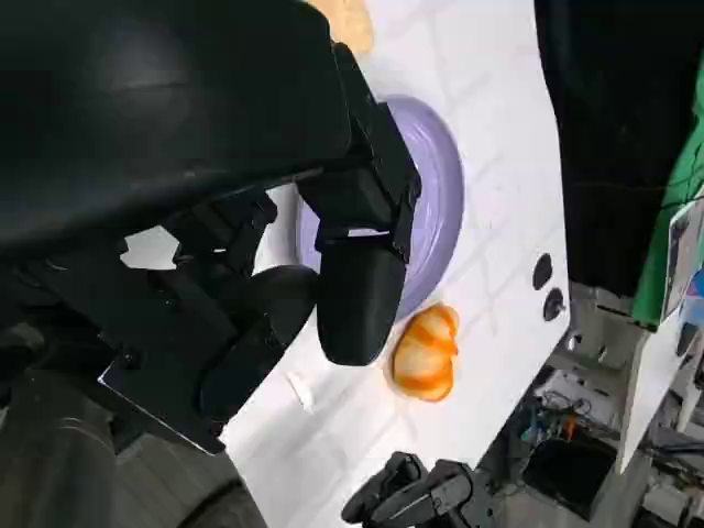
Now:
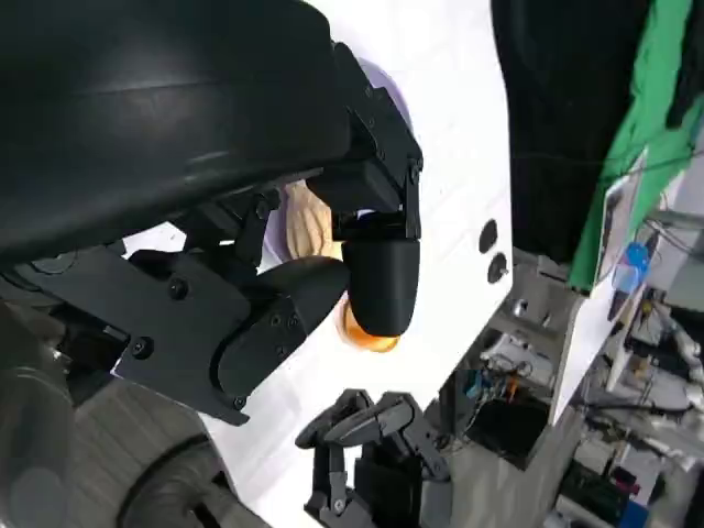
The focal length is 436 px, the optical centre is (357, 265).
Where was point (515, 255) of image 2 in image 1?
[572, 290]
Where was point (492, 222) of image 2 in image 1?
[546, 257]
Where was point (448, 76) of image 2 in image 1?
[495, 108]
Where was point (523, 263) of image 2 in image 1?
[579, 298]
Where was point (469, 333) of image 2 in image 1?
[525, 376]
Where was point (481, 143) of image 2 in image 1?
[532, 175]
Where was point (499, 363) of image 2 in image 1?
[554, 401]
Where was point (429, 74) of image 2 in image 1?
[476, 107]
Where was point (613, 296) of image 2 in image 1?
[680, 329]
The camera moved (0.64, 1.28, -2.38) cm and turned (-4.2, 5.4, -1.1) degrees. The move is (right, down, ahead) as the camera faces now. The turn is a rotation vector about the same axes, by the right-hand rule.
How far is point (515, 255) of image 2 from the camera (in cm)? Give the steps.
Match in image 1: (572, 290)
Lens distortion: small
Without the rotation = (572, 290) rotated by (4.2, -5.4, 1.1) degrees = (523, 261)
Parallax in x = 523 − 515 = 8 px, too small to triangulate
Depth ≈ 113.0 cm
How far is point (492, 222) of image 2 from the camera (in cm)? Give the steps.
Match in image 1: (546, 257)
Lens distortion: small
Without the rotation = (546, 257) rotated by (4.2, -5.4, 1.1) degrees = (500, 229)
Parallax in x = 500 − 492 = 8 px, too small to triangulate
Depth ≈ 71.3 cm
